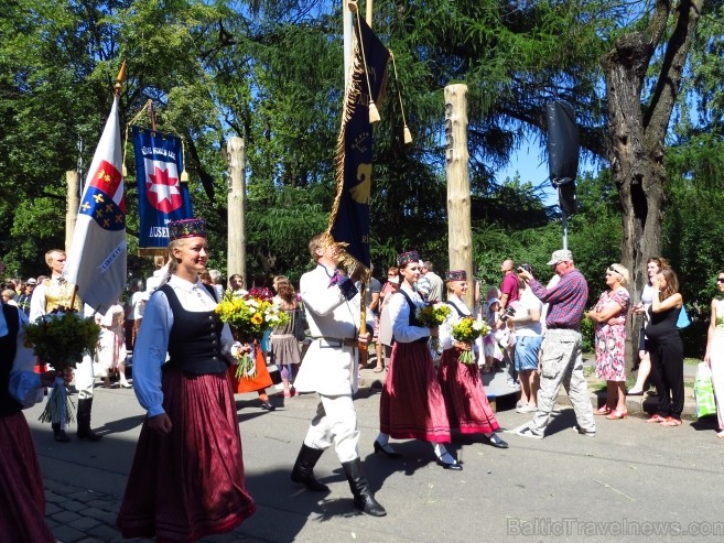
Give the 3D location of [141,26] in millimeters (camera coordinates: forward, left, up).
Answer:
(20277, 6732, 7471)

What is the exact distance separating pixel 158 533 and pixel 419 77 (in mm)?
13982

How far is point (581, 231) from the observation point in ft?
53.4

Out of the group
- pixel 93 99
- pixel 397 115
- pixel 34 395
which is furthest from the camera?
pixel 93 99

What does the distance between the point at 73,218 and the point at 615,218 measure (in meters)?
12.3

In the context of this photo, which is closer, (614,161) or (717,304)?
(717,304)

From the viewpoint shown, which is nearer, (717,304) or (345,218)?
(345,218)

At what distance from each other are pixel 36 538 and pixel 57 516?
1.99 m

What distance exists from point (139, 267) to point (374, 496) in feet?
105

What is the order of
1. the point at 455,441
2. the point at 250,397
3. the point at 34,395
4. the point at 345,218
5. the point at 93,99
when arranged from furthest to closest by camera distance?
1. the point at 93,99
2. the point at 250,397
3. the point at 455,441
4. the point at 345,218
5. the point at 34,395

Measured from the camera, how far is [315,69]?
17.4 metres

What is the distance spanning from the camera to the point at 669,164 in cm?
1503

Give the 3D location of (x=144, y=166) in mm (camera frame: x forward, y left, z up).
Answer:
(8014, 2620, 1263)

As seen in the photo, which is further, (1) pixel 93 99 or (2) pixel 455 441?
(1) pixel 93 99

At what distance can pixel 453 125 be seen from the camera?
894cm

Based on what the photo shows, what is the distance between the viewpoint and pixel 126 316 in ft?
43.9

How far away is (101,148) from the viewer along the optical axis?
20.8ft

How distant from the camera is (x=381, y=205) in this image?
17.3 metres

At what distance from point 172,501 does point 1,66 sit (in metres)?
22.2

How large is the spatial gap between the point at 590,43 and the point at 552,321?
10.3 meters

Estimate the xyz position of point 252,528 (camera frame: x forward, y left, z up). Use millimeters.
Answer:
(4512, 739, -1739)

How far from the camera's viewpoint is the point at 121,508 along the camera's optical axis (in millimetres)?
3787

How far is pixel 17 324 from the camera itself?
337 centimetres
